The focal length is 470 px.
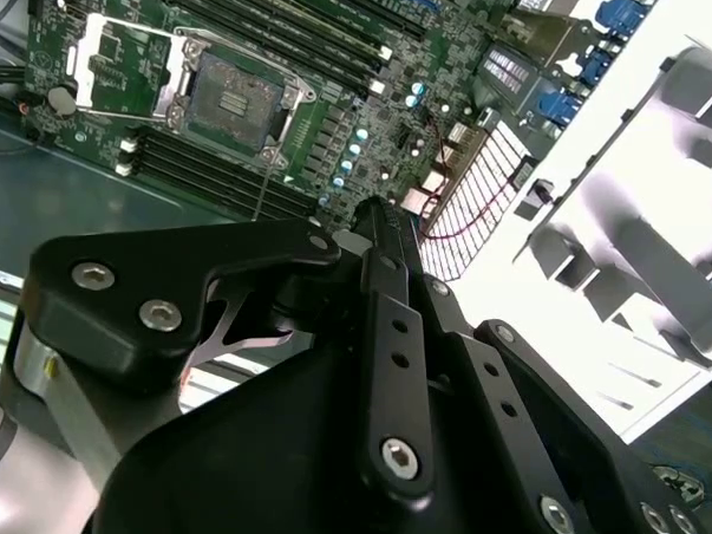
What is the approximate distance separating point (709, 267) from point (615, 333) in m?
0.101

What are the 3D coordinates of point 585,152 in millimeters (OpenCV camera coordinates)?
(95, -47, 193)

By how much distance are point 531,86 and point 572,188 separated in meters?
0.186

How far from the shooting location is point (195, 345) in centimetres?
7.4

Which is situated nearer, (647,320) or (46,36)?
(46,36)

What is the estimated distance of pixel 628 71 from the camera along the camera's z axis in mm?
176

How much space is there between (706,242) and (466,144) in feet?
0.792

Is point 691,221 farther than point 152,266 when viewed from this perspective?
Yes

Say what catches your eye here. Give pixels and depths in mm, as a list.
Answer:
- socket (239, 97): 328 mm

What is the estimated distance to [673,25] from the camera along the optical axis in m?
0.168

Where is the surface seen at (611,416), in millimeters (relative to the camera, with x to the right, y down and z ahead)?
(286, 168, 527)

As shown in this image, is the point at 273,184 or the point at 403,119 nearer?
the point at 403,119

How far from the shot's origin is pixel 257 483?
6.1cm

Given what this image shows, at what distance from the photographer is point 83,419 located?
7.0cm

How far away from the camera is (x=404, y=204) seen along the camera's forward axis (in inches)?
13.35

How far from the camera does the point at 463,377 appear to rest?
94 mm

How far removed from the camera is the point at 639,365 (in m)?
0.485

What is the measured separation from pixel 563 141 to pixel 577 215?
0.222 m
